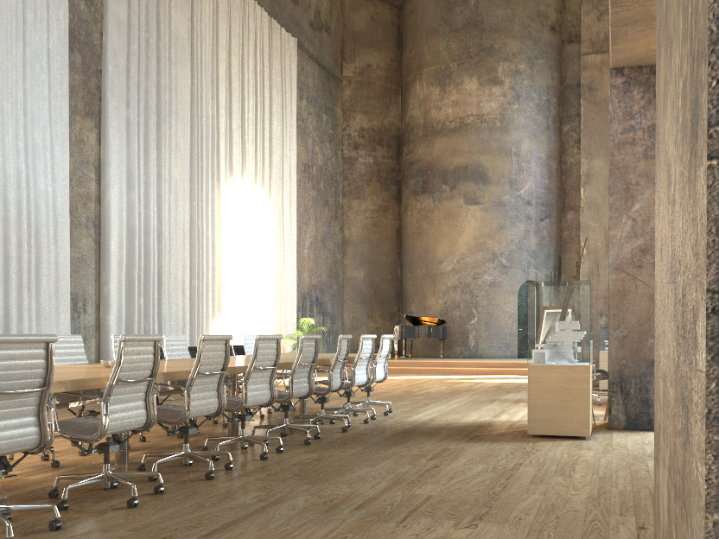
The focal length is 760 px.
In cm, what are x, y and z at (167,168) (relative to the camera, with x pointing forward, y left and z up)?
(1434, 355, 184)

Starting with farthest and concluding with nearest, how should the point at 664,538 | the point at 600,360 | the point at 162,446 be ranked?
the point at 600,360, the point at 162,446, the point at 664,538

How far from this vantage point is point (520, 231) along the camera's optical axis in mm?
22267

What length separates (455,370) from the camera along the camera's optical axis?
1956 centimetres

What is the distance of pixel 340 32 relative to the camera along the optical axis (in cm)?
2408

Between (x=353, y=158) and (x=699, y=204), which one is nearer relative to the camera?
(x=699, y=204)

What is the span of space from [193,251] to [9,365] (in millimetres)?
11531

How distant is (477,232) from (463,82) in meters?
4.40

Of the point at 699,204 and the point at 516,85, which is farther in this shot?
the point at 516,85

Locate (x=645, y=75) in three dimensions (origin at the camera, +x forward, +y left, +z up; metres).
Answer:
(8.21, -3.01, 2.03)

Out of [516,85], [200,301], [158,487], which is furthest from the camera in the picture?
[516,85]

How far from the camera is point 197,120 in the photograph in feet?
50.6

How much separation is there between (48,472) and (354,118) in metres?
19.7

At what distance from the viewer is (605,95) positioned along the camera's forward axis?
15103mm

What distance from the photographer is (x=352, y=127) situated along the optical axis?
24123mm

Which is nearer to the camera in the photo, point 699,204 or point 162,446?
point 699,204

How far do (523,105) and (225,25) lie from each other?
9577mm

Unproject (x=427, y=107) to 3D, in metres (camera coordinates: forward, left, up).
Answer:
(23.34, -2.03, 4.81)

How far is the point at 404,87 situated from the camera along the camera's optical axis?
24672 mm

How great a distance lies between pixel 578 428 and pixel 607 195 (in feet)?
28.4

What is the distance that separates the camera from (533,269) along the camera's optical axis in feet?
73.2

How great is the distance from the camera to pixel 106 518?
4101mm

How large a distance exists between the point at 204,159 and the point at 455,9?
10890 mm
